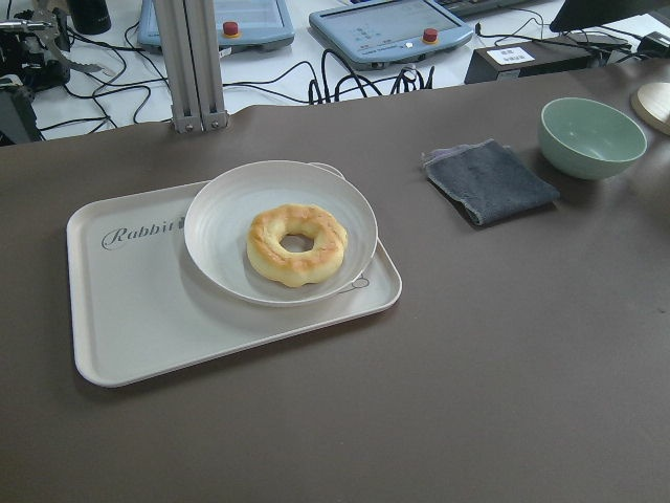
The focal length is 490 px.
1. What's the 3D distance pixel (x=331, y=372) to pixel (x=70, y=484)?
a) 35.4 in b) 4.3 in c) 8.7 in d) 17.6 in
c
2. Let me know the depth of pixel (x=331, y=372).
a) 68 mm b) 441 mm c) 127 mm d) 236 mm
b
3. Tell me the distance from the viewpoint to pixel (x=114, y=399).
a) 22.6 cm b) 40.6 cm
b
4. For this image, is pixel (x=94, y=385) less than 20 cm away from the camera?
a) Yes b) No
b
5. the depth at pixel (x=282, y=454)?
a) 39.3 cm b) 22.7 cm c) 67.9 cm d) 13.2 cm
a
